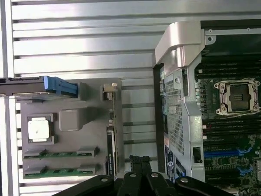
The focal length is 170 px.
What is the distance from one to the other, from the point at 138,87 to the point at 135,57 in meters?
0.07

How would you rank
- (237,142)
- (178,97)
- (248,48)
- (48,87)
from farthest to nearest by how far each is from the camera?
(237,142) > (248,48) > (178,97) > (48,87)

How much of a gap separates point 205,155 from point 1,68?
482 millimetres

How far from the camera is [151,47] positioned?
1.252 feet

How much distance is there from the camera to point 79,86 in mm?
332

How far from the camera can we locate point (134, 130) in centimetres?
37.8

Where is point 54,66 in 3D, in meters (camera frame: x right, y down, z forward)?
(-0.168, -0.070, 0.377)

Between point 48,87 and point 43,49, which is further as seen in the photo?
point 43,49

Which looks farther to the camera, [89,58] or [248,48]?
[89,58]

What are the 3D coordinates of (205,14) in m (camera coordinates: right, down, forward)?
(0.172, -0.190, 0.385)

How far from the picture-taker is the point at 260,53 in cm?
35.8

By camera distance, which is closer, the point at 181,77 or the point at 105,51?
the point at 181,77

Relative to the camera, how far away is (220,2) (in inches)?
15.23

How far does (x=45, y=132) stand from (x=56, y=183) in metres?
0.12

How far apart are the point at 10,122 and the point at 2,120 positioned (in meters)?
0.02

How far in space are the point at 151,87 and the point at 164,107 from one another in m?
0.06

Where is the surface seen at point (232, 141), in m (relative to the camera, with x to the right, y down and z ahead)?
(0.219, 0.094, 0.362)

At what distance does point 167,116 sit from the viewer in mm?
325

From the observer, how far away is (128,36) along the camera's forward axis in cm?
38.2

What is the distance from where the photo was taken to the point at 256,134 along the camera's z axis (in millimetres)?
363

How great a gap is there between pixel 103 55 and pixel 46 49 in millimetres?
127

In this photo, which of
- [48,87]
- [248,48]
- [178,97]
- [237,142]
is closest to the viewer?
[48,87]

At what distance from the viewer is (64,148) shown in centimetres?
36.4
